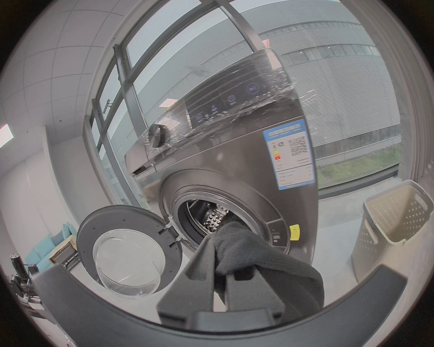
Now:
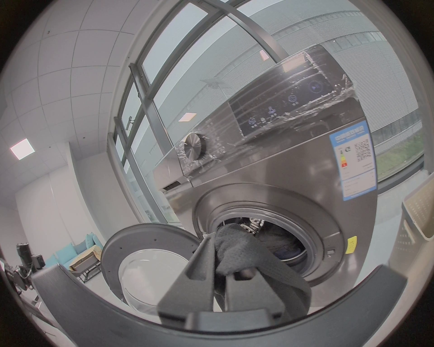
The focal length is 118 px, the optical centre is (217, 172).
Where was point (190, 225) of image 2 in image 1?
[156, 207]
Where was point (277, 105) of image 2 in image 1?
[219, 104]
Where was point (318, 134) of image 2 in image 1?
[253, 130]
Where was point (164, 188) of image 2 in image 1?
[133, 173]
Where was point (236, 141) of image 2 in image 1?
[186, 133]
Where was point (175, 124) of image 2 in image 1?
[155, 109]
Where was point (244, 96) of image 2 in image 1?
[196, 94]
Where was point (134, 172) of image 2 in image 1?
[110, 158]
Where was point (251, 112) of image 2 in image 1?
[199, 109]
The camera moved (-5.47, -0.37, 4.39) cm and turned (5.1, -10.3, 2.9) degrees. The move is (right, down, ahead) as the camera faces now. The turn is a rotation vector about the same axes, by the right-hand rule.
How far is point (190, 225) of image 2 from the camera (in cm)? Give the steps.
Match in image 1: (156, 207)
Lens distortion: too large to triangulate
Estimated depth ~ 42.0 cm
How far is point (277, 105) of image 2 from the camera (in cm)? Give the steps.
Match in image 1: (219, 104)
Lens distortion: too large to triangulate
Estimated depth ~ 14.3 cm
